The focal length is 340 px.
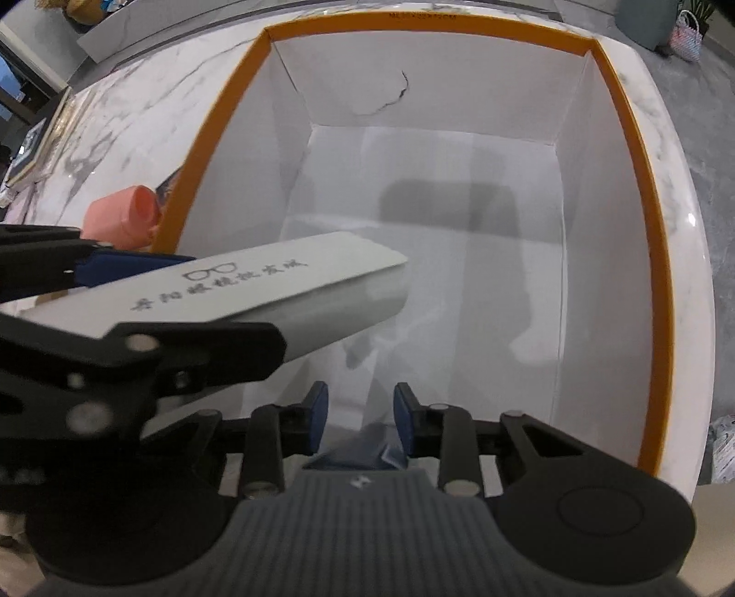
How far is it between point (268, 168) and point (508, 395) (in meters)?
0.210

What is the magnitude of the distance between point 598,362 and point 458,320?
0.091m

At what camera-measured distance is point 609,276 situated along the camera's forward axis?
14.2 centimetres

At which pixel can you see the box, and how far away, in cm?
(634, 138), 10.6 cm

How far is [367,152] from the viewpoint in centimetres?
24.6

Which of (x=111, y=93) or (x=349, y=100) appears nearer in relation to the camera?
(x=349, y=100)

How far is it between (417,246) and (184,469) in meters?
0.196

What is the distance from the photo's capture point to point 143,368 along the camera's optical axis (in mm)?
63

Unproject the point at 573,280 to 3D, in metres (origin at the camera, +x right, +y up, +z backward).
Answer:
(0.134, 0.018, -0.189)

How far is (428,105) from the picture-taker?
20.9 cm

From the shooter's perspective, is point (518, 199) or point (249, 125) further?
point (518, 199)

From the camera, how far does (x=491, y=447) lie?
8.4cm

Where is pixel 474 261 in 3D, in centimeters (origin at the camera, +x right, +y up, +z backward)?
(7.3, 3.1, -21.4)

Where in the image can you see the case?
(257, 285)

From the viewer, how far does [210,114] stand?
0.146 metres

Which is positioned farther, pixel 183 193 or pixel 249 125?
pixel 249 125

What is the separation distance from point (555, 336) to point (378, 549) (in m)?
0.194

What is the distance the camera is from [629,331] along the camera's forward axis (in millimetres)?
116

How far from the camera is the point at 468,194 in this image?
22.4cm
